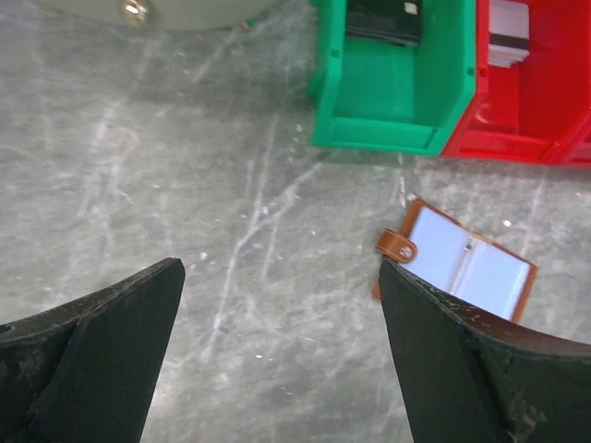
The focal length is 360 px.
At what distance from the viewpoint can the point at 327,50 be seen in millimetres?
269

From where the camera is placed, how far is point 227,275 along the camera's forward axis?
0.319 metres

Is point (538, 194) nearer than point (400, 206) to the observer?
No

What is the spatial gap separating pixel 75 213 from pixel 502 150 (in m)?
0.382

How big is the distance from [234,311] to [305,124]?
18.3 cm

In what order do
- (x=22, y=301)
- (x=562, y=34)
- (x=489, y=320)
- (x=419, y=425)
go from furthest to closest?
(x=562, y=34) → (x=22, y=301) → (x=419, y=425) → (x=489, y=320)

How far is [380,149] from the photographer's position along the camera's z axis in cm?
32.1

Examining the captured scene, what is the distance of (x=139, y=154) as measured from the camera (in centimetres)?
30.9

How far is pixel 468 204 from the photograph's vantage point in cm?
36.8

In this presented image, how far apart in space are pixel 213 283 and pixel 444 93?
258mm

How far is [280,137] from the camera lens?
0.333m

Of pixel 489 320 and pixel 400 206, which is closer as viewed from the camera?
pixel 489 320

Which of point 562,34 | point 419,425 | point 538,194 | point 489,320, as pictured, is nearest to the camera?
point 489,320

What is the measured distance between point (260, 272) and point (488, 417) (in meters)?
0.260

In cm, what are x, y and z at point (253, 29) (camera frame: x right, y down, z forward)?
(-3.8, -18.0, 33.2)

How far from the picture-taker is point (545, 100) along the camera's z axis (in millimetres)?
350

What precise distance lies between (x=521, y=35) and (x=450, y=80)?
0.453 ft

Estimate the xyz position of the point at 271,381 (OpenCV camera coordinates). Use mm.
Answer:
(-21, 142, 323)

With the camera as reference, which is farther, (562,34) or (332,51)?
(562,34)

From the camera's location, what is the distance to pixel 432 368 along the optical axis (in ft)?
0.340

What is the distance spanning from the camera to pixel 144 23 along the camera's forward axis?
0.267 meters

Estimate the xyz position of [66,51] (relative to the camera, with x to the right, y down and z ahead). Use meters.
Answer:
(-0.191, -0.145, 0.300)

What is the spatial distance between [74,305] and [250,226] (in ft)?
0.751
